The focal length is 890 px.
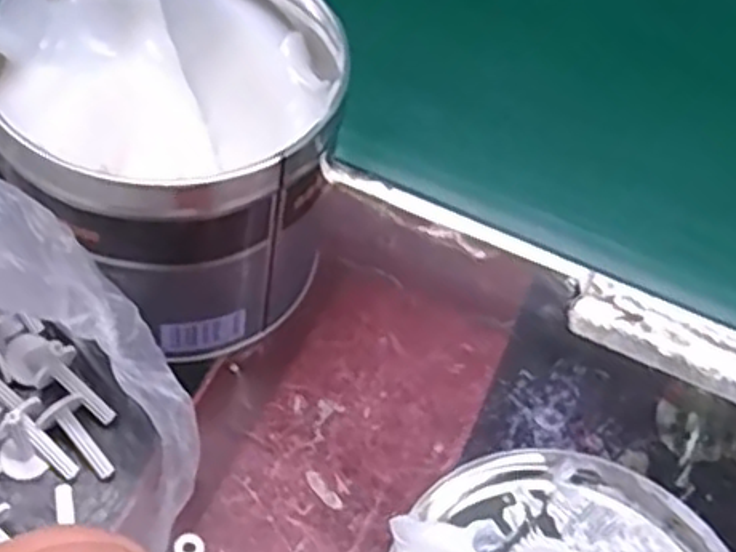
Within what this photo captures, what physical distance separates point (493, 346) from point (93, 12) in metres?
0.210

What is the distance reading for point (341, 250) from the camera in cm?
39.7

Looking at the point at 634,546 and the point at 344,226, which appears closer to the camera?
the point at 634,546

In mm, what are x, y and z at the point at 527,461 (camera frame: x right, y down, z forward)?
(60, 72, 345)

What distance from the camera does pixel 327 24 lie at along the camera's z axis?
34.2 cm

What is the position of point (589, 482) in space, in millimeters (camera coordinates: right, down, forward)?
(84, 79, 346)

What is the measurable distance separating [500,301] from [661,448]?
0.088 m

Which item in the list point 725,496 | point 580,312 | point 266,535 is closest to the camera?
point 266,535

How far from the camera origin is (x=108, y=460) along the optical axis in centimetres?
31.4

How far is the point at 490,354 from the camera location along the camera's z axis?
0.378 metres

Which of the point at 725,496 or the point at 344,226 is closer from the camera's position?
the point at 725,496

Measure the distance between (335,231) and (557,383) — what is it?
0.381 feet

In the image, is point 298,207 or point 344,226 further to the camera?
point 344,226

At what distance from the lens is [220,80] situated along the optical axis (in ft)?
1.194

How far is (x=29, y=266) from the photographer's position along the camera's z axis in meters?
0.261

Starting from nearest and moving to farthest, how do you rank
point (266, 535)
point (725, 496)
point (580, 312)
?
point (266, 535)
point (725, 496)
point (580, 312)

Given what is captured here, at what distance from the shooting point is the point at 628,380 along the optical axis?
1.257 feet

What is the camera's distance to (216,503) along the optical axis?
0.317m

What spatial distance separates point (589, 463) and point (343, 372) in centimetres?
10.0

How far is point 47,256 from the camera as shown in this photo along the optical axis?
0.868ft

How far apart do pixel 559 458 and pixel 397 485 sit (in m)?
0.063

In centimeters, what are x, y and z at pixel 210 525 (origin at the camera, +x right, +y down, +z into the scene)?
(-5.7, 9.0, 31.1)
